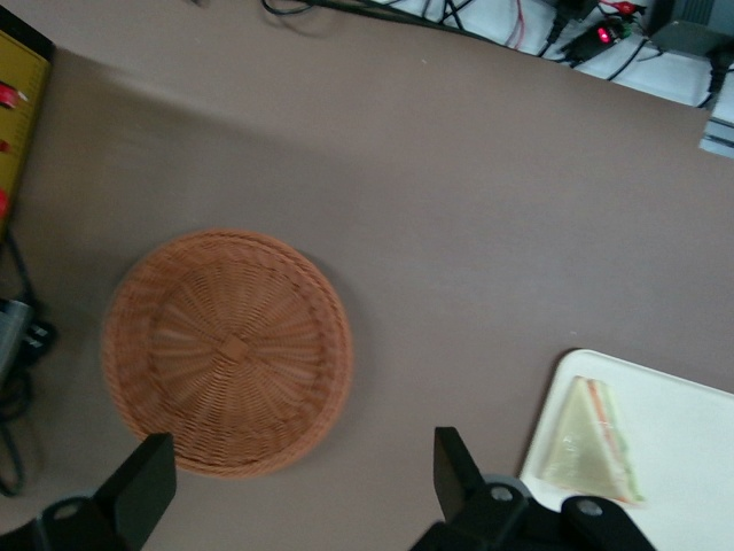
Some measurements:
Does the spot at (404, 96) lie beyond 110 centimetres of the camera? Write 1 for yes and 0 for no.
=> 0
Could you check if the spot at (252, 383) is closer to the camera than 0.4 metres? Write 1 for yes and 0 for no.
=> 0
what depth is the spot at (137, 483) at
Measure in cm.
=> It's 11.6 centimetres away.
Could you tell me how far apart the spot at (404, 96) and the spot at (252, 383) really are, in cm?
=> Straight line: 40.9 centimetres.
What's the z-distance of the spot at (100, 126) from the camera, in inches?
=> Its depth is about 22.0 inches.
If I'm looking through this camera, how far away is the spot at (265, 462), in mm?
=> About 523 millimetres.
